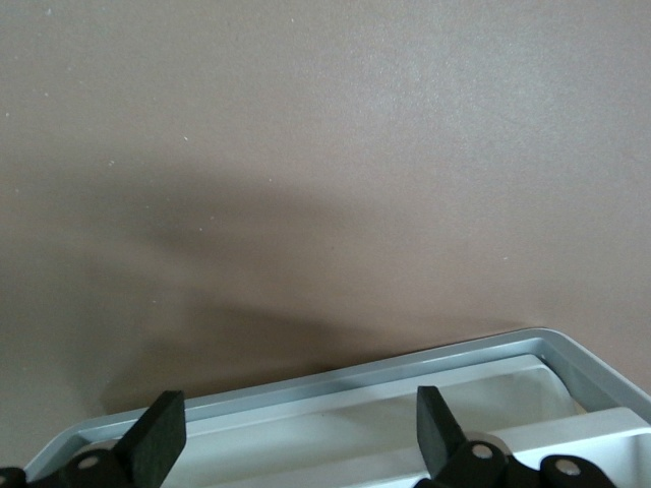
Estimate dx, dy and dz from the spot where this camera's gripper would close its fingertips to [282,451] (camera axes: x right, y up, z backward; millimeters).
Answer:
(-12, -35, -23)

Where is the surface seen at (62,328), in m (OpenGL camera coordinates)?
(-0.148, -0.045, -0.217)

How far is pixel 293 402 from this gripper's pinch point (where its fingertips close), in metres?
0.043

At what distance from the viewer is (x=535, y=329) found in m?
0.210

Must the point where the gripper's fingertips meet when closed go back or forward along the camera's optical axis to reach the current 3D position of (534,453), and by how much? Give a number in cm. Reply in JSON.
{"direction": "back", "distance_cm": 2.7}

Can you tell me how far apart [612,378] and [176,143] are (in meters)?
0.220

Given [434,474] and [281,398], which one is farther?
[281,398]

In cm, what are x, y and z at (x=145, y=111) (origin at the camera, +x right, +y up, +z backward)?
(-8.7, 6.5, -18.6)

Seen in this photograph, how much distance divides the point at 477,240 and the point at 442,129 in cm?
5.9

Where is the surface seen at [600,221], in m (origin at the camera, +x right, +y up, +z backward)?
(0.139, 0.014, -0.199)

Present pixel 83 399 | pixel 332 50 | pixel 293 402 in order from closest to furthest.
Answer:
1. pixel 332 50
2. pixel 293 402
3. pixel 83 399

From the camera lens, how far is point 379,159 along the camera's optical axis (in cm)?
19.2

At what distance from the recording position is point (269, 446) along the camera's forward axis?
0.189 meters

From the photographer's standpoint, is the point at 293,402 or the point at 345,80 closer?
the point at 345,80

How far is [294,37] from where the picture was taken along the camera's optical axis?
0.583ft

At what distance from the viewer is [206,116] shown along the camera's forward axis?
187 millimetres

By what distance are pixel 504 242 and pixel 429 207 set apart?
0.043 metres

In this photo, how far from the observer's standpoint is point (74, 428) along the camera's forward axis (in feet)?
0.704

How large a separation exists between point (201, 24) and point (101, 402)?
0.212m

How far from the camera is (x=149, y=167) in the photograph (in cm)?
19.3

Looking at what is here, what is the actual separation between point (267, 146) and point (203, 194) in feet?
0.131

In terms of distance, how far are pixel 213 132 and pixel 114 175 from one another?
5.5 cm

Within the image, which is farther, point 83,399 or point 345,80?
point 83,399

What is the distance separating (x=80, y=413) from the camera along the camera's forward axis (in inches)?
9.10

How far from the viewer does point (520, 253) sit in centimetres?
20.4

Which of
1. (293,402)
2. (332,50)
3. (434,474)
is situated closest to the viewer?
(434,474)

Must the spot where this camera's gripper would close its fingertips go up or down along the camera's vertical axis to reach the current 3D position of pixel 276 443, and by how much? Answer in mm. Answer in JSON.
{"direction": "down", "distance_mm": 32}
